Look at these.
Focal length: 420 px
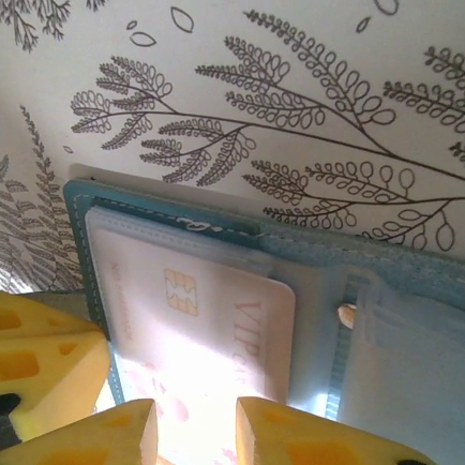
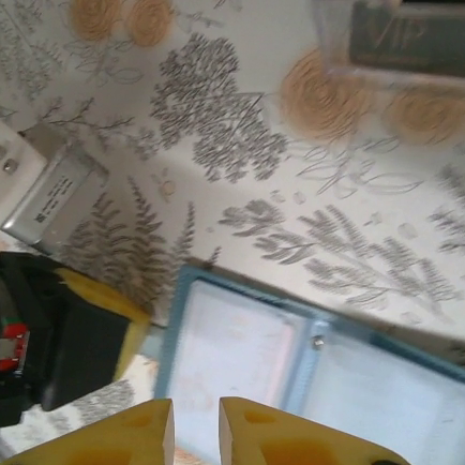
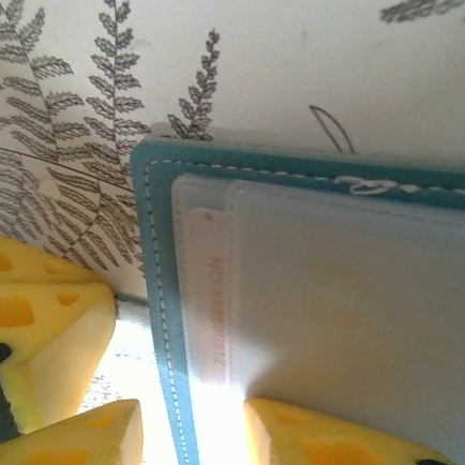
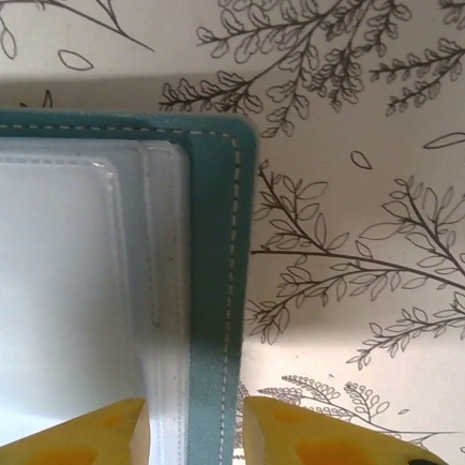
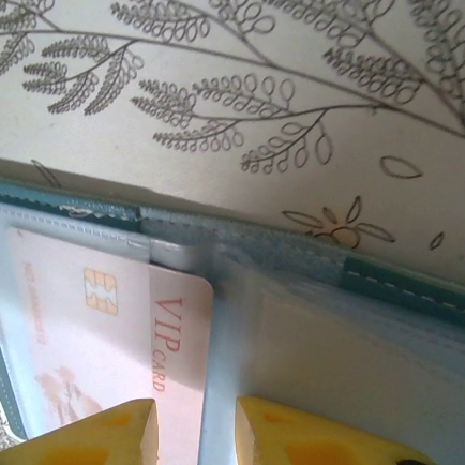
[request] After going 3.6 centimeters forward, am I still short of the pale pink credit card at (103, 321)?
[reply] no
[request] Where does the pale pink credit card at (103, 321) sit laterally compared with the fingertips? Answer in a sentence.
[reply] To be in line with the pale pink credit card at (103, 321), the fingertips should slide 2.3 centimeters to the left.
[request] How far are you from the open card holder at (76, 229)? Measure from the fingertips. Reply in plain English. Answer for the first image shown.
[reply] Distance from the fingertips to the open card holder at (76, 229): 6.1 centimeters.
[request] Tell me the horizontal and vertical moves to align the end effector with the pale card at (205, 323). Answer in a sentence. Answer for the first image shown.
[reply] To line the gripper up with the pale card at (205, 323), it should move 0.2 centimeters to the right and 1.5 centimeters up.
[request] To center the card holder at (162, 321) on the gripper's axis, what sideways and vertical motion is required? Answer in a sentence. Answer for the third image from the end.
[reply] Pointing the fingers straight at the card holder at (162, 321) calls for a shift of 0.8 centimeters to the left and 1.8 centimeters up.
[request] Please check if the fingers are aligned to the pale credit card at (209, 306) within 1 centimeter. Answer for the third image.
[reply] no
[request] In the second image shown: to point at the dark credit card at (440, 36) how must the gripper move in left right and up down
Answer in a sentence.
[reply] Pointing the fingers straight at the dark credit card at (440, 36) calls for a shift of 8.6 centimeters to the right and 8.0 centimeters up.
